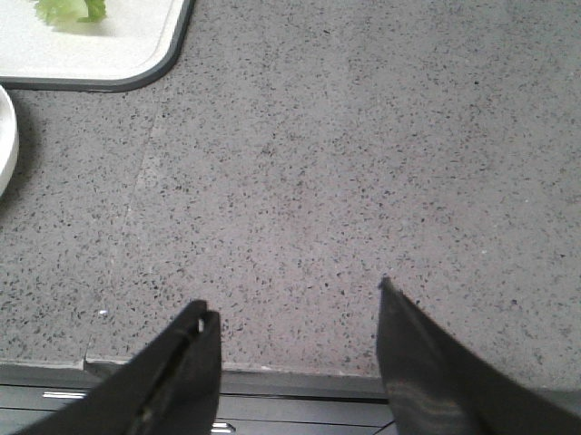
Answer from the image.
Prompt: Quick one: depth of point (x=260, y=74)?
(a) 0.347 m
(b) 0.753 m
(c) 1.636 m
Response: (a)

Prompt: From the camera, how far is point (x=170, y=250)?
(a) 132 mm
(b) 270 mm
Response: (b)

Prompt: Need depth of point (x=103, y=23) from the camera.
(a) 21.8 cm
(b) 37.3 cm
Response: (b)

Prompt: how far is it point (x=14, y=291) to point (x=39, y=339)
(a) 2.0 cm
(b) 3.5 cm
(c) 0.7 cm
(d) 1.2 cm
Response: (b)

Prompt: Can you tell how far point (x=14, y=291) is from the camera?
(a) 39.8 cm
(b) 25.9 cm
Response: (b)

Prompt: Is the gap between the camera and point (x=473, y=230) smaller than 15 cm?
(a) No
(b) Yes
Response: (a)

